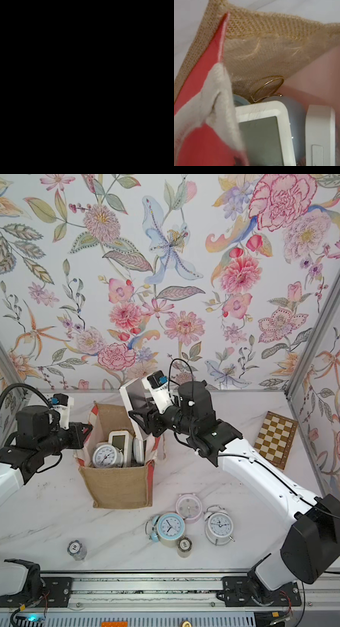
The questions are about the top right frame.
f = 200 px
- please estimate depth for the woven white handle located at (209, 98)
Answer in a sentence.
- I'd say 9.8 cm.
- Can you tell me whether the spot at (292, 32) or the spot at (281, 125) is closer to the camera? Tell me briefly.
- Looks like the spot at (292, 32).
- the spot at (307, 125) or the spot at (193, 51) nearer to camera
Answer in a sentence.
- The spot at (193, 51) is closest.
- What's the range from the camera to the spot at (336, 139)? Answer in a sentence.
- That's 24.6 cm.
- distance from camera to the spot at (278, 27)? Answer in a sentence.
- I'd estimate 14.8 cm.
- Between the spot at (193, 51) and the woven white handle located at (209, 98), what's the distance? Tell me briefly.
- approx 4.6 cm
- Tell me how far into the scene the spot at (292, 124) sits, measured from the camera. Tell me briefly.
- Approximately 24.2 cm.
